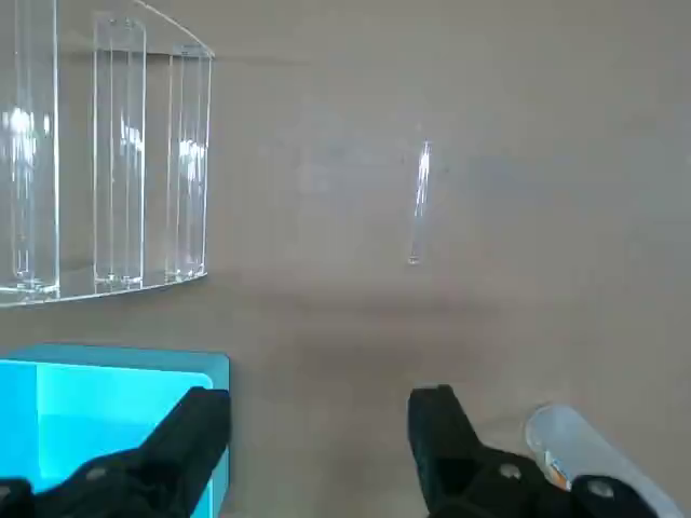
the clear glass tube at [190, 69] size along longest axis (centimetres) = 33
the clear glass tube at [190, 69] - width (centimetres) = 5
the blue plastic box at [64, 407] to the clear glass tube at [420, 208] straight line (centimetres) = 62
